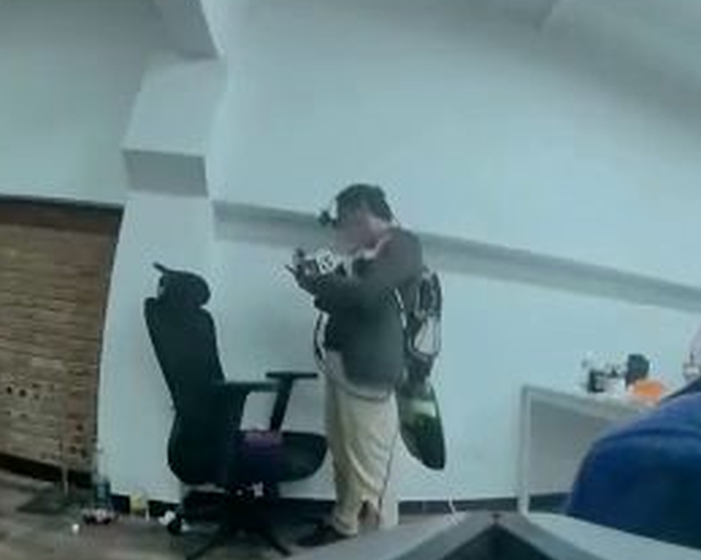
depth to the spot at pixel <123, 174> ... 2.03 m
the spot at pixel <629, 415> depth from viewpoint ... 1.13 m
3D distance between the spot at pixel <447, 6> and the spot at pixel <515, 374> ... 2.16 m
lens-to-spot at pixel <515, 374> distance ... 2.02 m
